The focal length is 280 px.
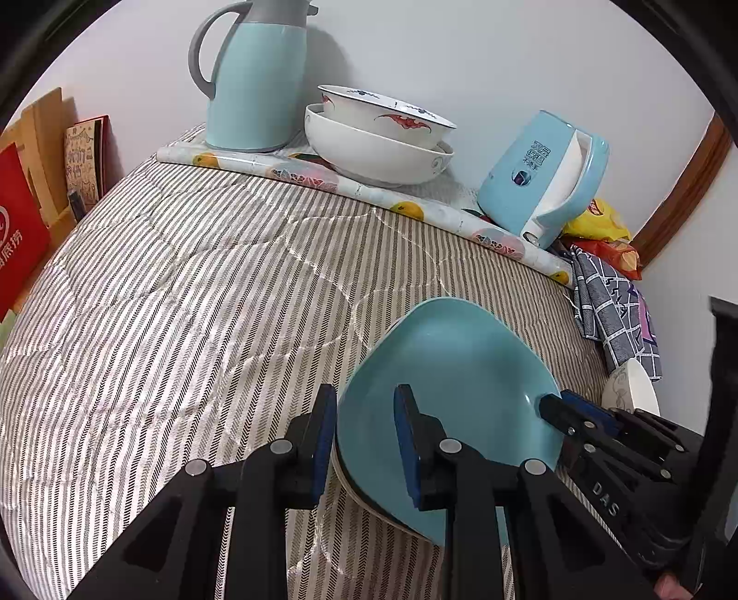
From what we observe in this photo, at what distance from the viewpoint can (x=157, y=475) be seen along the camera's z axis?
0.114 m

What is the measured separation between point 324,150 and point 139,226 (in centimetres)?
20.9

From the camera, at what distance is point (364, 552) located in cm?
12.5

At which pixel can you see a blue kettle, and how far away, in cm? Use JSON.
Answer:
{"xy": [540, 179], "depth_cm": 28.6}

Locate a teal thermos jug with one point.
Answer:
(254, 87)

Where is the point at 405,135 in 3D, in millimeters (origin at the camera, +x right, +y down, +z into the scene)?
(42, -193, 249)

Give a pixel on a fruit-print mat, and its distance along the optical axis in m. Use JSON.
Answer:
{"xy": [415, 207], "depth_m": 0.293}

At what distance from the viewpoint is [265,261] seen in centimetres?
22.0

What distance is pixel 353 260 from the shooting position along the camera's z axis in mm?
249

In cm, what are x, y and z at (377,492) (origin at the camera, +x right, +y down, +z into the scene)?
(0.6, 8.3, 12.1)

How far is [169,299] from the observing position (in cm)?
17.7

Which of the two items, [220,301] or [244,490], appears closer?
[244,490]

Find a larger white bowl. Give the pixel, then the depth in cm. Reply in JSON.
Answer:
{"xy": [374, 156], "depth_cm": 25.3}

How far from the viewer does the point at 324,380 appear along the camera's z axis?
0.182 meters

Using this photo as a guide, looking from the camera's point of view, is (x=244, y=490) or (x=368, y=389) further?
(x=368, y=389)

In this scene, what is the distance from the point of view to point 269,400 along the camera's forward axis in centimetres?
16.3

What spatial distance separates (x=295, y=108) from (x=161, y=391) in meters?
0.366

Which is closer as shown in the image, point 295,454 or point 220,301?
point 295,454

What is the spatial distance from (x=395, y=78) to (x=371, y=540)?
0.529 m

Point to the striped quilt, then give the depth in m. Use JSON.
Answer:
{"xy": [185, 285], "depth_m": 0.187}

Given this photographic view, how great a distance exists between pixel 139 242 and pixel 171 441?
182 millimetres

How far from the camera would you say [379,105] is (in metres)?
0.219
